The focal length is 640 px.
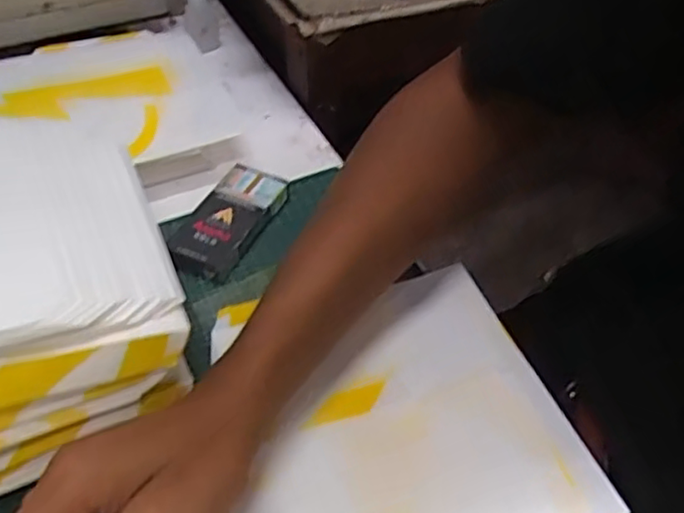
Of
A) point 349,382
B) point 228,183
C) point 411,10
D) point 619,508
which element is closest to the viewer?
point 619,508

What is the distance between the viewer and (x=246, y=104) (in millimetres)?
577

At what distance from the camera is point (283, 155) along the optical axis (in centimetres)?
52.8

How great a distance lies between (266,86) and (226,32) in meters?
0.115

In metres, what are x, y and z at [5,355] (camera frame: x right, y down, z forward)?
(-0.150, 0.044, 0.285)

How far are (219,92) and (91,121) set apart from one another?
12.5 cm

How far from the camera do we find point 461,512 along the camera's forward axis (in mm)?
331

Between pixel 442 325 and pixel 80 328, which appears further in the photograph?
pixel 442 325

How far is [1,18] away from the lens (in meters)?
0.561

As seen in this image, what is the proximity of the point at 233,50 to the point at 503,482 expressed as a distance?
0.489 m

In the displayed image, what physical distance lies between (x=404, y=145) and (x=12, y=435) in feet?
0.840

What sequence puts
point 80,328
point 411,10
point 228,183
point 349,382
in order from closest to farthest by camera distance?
point 80,328 < point 349,382 < point 228,183 < point 411,10

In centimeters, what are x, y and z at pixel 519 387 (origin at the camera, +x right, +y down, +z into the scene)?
(10.3, 7.5, 38.2)

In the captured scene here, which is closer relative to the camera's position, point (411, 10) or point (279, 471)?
point (279, 471)

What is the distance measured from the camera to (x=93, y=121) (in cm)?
50.3

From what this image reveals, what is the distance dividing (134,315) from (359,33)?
31.2 centimetres

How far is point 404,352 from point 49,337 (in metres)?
0.203

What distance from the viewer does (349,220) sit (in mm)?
363

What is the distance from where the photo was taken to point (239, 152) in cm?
52.0

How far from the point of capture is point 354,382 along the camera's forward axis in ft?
1.251

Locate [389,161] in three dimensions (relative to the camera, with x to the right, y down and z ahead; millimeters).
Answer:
(28, -56, 376)

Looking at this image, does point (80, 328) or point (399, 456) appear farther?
point (399, 456)

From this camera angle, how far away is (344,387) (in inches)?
14.90
